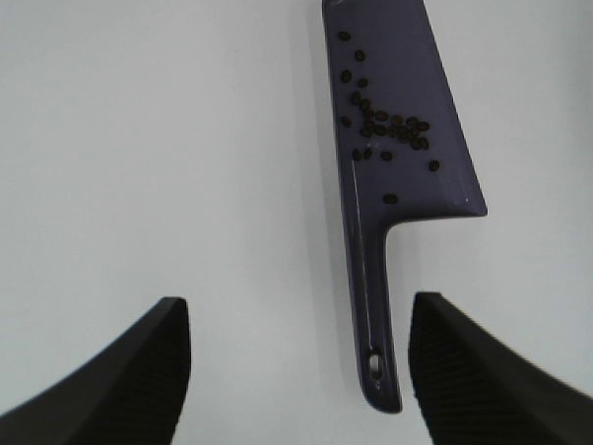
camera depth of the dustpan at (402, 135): 0.380 metres
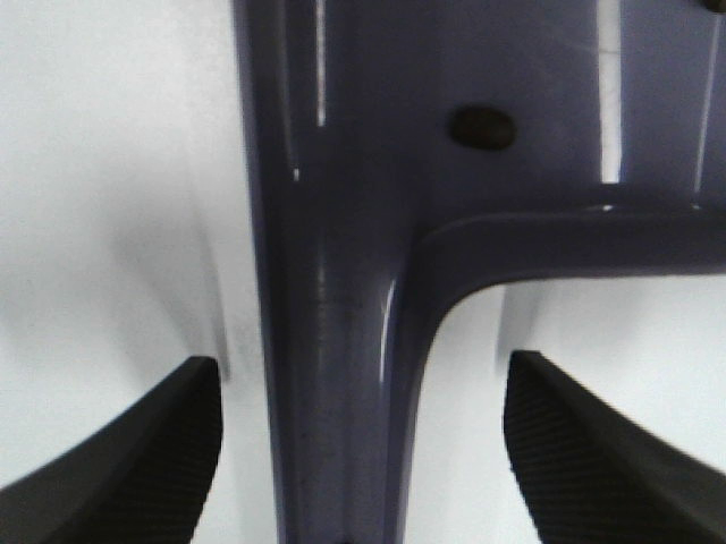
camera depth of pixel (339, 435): 0.141 metres
